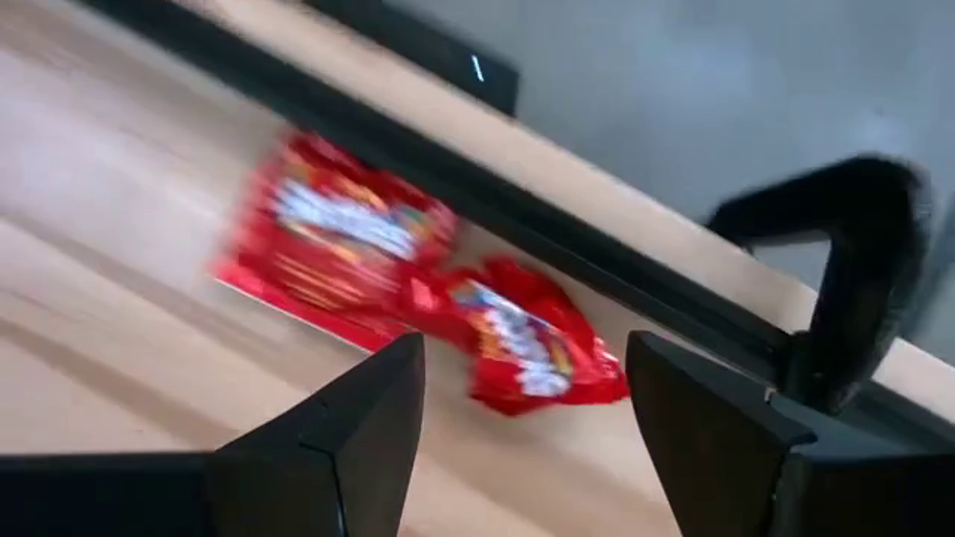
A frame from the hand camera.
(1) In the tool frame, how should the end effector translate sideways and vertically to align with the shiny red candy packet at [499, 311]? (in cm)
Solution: 0.6 cm left / 2.2 cm down
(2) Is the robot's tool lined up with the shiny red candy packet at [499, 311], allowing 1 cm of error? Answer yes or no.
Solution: no
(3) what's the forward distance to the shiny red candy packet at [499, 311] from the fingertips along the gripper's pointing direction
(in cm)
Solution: around 6.7 cm
